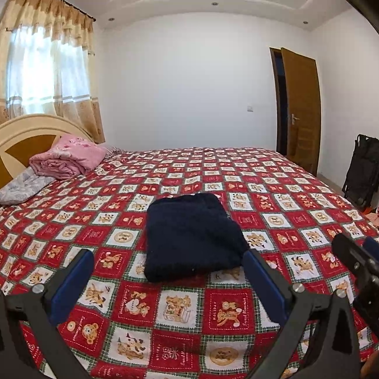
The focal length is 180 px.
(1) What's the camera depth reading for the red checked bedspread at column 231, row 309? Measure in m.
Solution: The red checked bedspread at column 231, row 309 sits about 0.26 meters away.
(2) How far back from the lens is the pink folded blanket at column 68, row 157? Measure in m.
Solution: Depth: 0.98 meters.
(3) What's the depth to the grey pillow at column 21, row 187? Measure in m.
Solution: Approximately 0.76 meters.
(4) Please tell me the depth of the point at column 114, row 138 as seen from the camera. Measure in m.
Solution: It's roughly 2.19 meters from the lens.
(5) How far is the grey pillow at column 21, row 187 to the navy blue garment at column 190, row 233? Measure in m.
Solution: My estimate is 1.13 meters.
